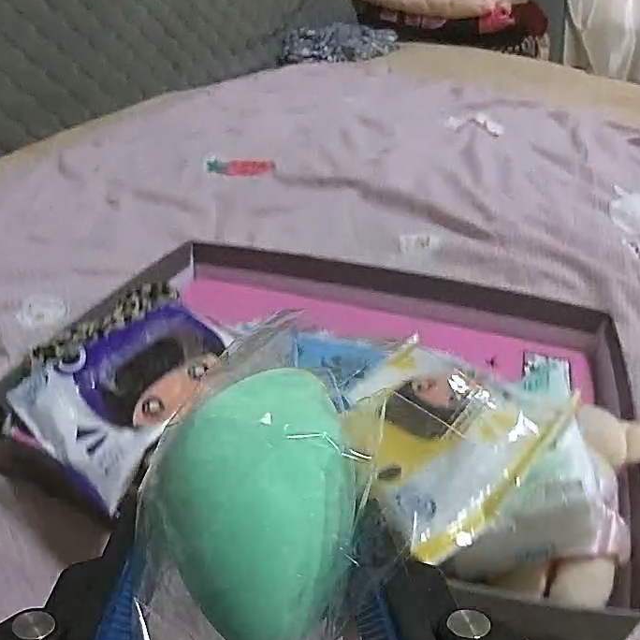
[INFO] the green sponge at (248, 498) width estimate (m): 0.038
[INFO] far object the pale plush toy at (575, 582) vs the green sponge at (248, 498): pale plush toy
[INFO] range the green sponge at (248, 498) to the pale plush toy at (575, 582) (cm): 14.0
